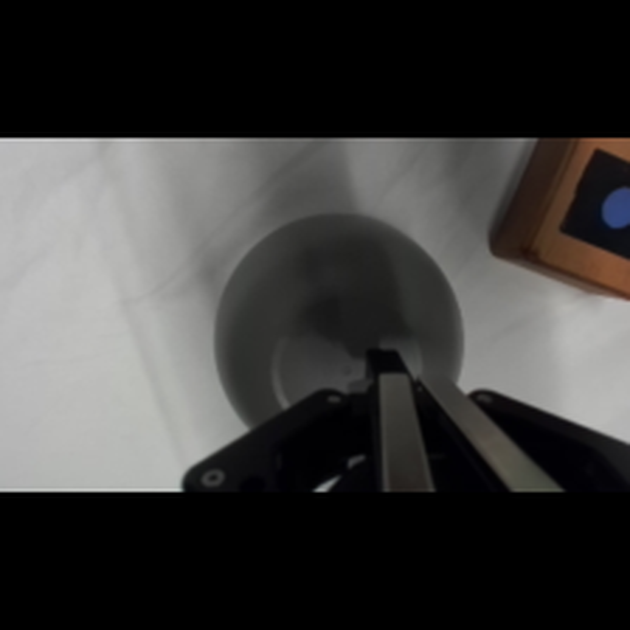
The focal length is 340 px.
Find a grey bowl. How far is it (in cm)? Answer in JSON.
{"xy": [299, 316], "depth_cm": 18.5}
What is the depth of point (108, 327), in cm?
24.6
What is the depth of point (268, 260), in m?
0.220
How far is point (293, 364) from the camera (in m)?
0.185
